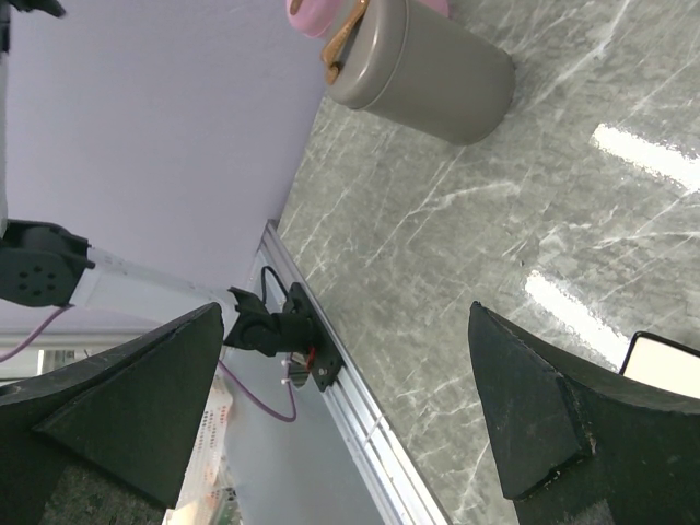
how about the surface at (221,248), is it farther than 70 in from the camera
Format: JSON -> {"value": false}
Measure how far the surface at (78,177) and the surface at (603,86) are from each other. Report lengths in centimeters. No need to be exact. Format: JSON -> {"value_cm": 75}
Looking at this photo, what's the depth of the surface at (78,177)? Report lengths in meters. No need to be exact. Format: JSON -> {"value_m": 0.70}
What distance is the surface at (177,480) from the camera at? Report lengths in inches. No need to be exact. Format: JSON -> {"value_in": 4}
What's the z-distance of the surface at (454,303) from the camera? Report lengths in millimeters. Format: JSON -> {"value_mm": 458}
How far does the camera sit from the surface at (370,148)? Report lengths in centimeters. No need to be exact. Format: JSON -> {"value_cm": 62}
